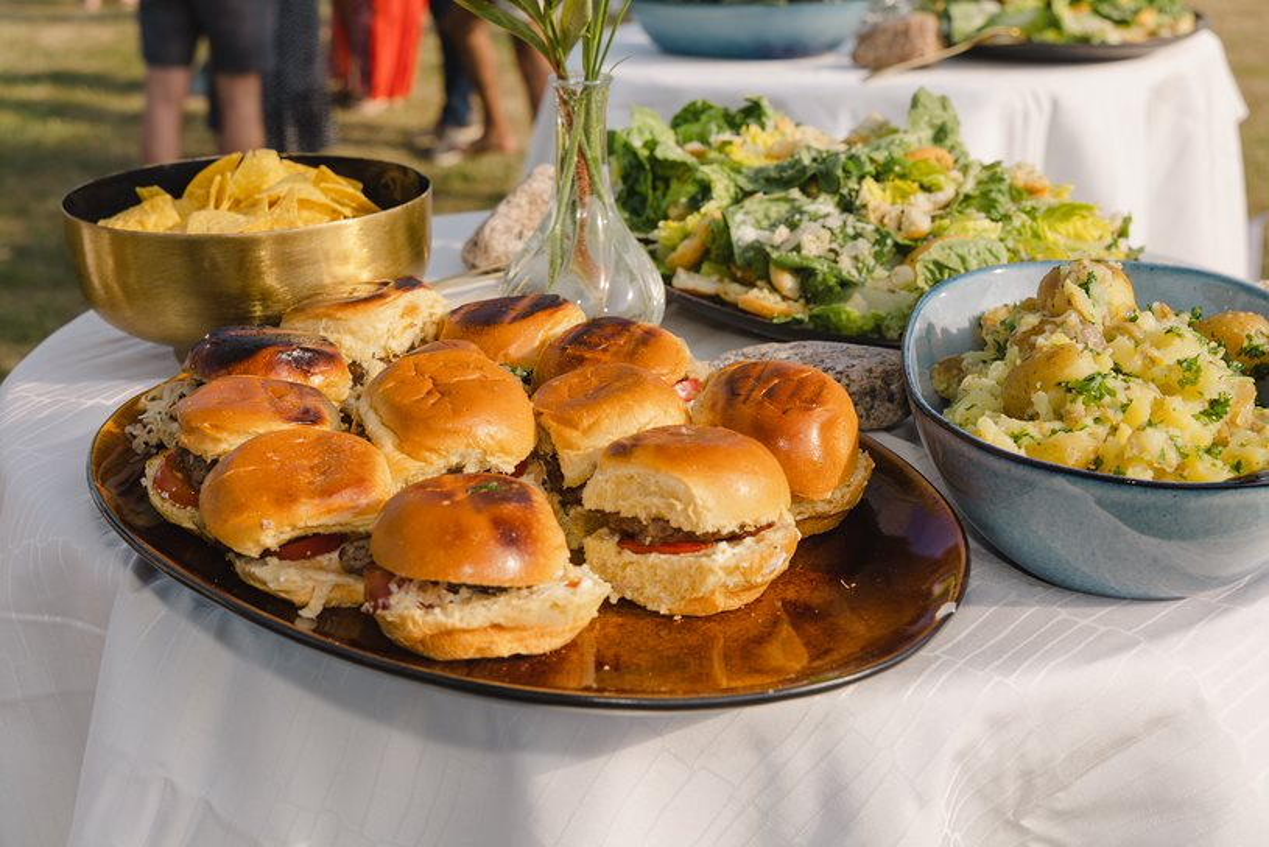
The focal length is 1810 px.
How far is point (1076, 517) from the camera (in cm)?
70.3
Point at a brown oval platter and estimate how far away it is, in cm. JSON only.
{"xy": [629, 645], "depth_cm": 69.0}
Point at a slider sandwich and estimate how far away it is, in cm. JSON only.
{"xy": [475, 570], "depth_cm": 67.3}
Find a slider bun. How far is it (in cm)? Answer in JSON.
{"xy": [500, 618], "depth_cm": 67.3}
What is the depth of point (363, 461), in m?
0.723
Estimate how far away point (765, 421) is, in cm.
75.4
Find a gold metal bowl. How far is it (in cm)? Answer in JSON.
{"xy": [240, 262], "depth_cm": 88.8}
